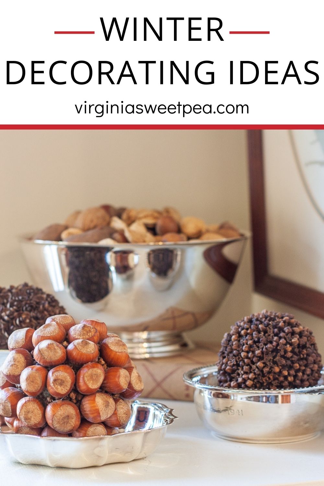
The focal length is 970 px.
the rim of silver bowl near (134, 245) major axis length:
23.0 centimetres.
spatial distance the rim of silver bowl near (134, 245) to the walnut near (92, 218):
7.3 centimetres.
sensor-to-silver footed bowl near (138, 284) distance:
93.5 centimetres.
